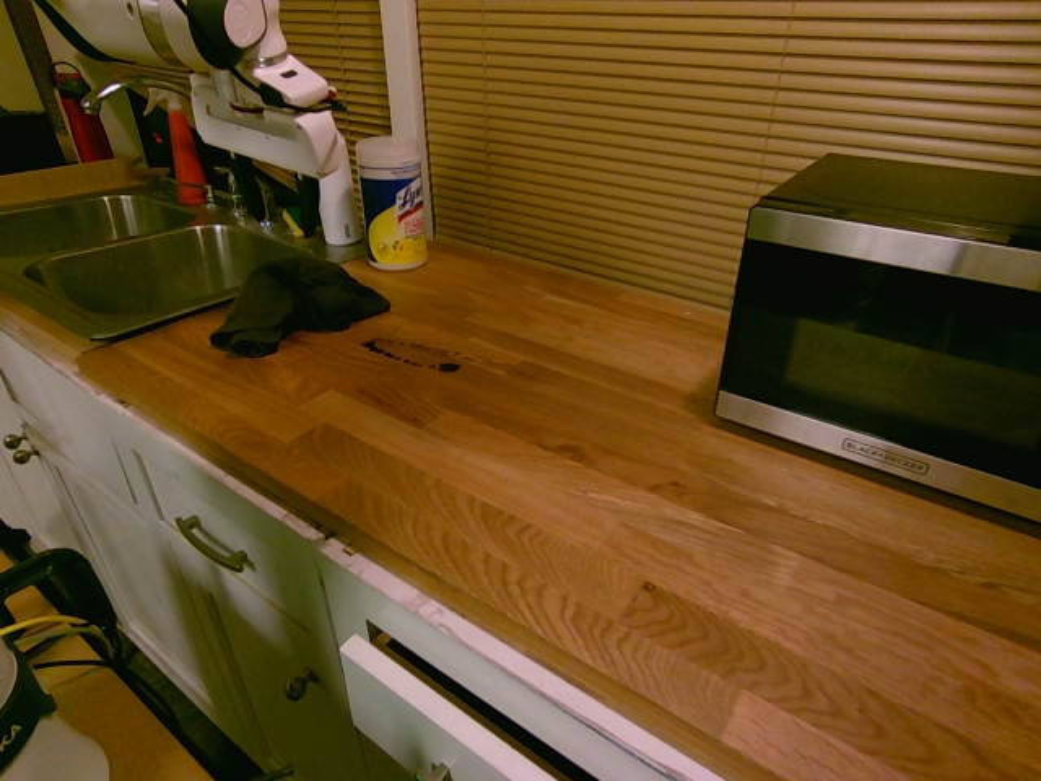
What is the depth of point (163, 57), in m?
0.61
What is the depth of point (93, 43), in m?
0.60
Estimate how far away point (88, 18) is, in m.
0.58
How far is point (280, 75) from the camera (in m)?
0.70
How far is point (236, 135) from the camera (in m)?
0.78
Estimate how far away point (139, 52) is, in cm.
60.8
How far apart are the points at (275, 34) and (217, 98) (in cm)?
11.8
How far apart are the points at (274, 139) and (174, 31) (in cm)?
17.4
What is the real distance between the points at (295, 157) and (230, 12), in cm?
17.6
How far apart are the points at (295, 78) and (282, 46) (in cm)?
3.9
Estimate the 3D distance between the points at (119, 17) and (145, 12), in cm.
2.8
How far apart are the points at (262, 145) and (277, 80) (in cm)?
9.6
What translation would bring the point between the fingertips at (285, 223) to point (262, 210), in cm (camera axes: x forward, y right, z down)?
0.8, -3.4, -2.0
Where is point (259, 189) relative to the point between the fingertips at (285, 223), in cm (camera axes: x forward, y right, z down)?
-0.9, -3.1, -4.3
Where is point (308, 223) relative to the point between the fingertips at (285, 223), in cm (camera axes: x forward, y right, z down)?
-3.5, 4.2, 0.9
